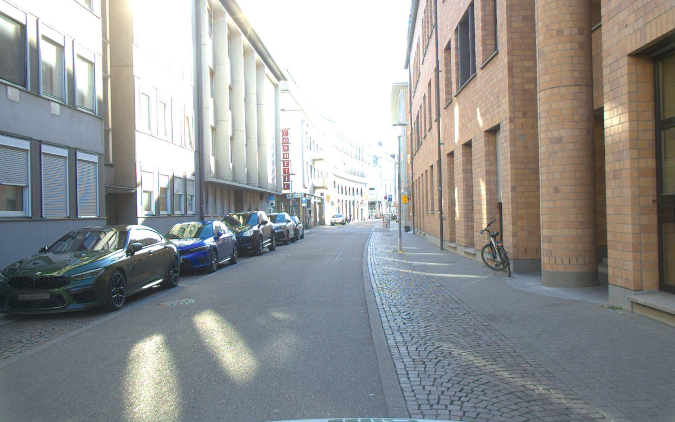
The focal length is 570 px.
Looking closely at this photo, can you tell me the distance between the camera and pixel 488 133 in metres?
15.4

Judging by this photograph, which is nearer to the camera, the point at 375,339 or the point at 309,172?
the point at 375,339

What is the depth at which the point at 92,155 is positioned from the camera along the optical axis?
15.4m

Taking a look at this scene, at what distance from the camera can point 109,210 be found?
18.3 m

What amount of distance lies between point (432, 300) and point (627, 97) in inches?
165

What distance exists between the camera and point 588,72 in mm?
10438

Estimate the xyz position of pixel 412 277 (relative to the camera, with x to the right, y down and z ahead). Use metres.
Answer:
(1.60, 1.54, 13.06)

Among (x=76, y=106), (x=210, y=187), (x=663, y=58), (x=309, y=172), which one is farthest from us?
(x=309, y=172)

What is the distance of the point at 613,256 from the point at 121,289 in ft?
26.7

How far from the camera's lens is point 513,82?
13.2m

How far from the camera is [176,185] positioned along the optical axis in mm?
22345

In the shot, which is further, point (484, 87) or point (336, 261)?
point (336, 261)

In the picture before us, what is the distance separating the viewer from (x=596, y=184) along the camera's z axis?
34.5ft

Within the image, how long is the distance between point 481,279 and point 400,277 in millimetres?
1874

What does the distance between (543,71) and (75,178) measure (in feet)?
37.5

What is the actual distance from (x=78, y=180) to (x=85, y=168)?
471 millimetres

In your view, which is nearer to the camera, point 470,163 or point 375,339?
point 375,339

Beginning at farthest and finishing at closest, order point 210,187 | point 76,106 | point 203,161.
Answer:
point 210,187 → point 203,161 → point 76,106

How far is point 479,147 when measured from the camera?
16.3m

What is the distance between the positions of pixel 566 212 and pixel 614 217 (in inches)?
77.4

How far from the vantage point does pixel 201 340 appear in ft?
22.0

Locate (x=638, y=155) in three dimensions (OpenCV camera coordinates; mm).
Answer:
(4118, -695, 7901)

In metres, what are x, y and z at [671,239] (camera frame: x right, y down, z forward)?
(4.55, 0.42, 7.86)
